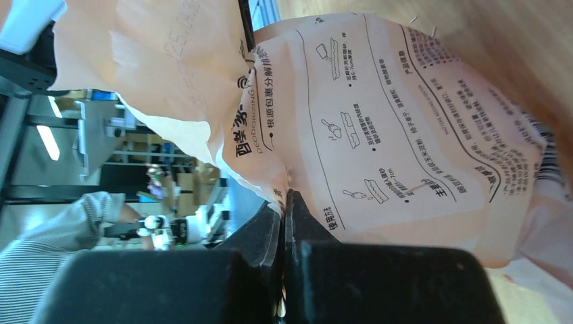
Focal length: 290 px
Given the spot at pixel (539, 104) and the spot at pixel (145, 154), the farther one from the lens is the spot at pixel (145, 154).
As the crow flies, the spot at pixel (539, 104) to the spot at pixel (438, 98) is 7 centimetres.
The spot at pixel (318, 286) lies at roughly 3 centimetres from the camera.
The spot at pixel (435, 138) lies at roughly 16 centimetres from the camera.
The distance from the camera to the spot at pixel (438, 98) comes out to 17 centimetres.
